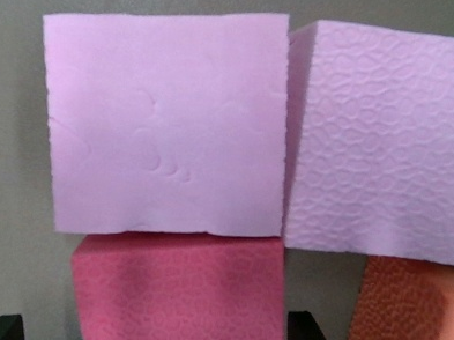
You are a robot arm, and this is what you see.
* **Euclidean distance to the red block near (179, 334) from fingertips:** 3.7 centimeters
